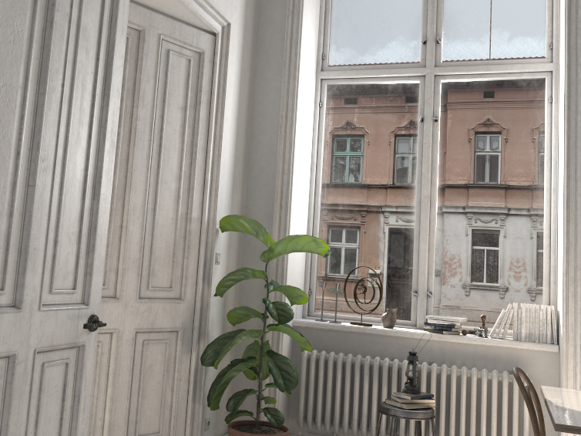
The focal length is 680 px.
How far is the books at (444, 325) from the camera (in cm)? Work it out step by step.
Endpoints: (423, 324), (461, 327)
Real size ≈ 26.2 cm
Size in pixels = √((461 − 423)² + (327 − 324)²) = 38 px
Distance = focal length × real size / size in pixels = 680 × 26.2 / 38 = 468.8 cm
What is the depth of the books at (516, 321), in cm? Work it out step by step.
Endpoints: (515, 302), (515, 340)
Real size ≈ 25.7 cm
Size in pixels = 340 − 302 = 38 px
Distance = focal length × real size / size in pixels = 680 × 25.7 / 38 = 459.9 cm
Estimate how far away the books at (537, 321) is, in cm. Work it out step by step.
Endpoints: (537, 304), (538, 342)
Real size ≈ 25.1 cm
Size in pixels = √((538 − 537)² + (342 − 304)²) = 38 px
Distance = focal length × real size / size in pixels = 680 × 25.1 / 38 = 449.2 cm
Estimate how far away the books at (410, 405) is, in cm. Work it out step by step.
Endpoints: (385, 404), (435, 405)
Real size ≈ 30.9 cm
Size in pixels = √((435 − 385)² + (405 − 404)²) = 50 px
Distance = focal length × real size / size in pixels = 680 × 30.9 / 50 = 420.2 cm
